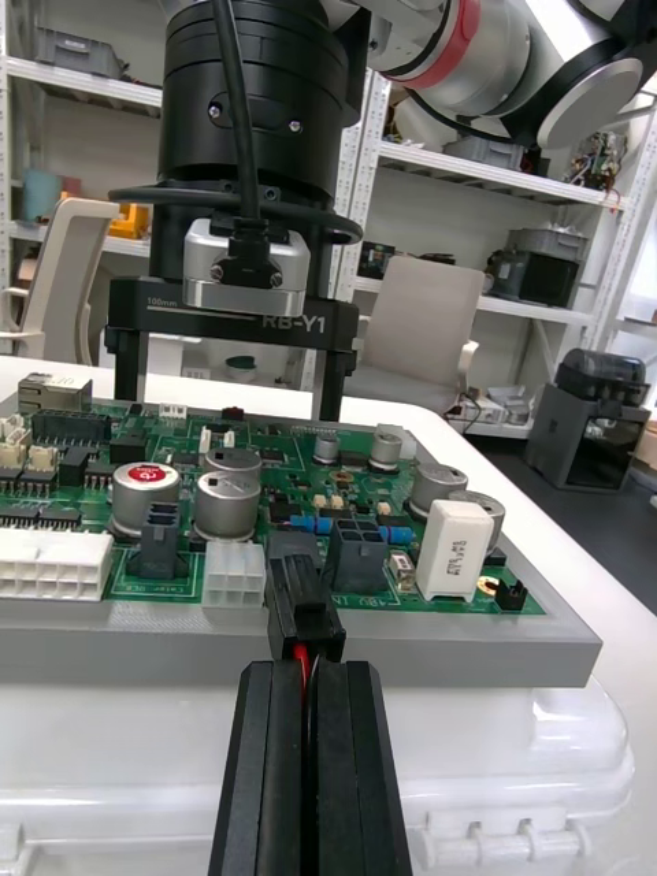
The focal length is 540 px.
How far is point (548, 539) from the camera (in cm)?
55.2
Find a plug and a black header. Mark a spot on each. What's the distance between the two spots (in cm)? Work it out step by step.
Plug: at (304, 616), depth ≈ 10.9 cm
Black header: at (353, 555), depth ≈ 13.5 cm
Difference across the image ≈ 1.3 cm
Depth difference = 13.5 − 10.9 = 2.6 cm
Distance = √(difference across the image² + depth difference²) = √(1.3² + 2.6²) = 2.9 cm
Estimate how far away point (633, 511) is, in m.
2.677
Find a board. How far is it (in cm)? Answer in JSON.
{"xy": [175, 591], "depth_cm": 12.8}
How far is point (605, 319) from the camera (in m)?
2.845
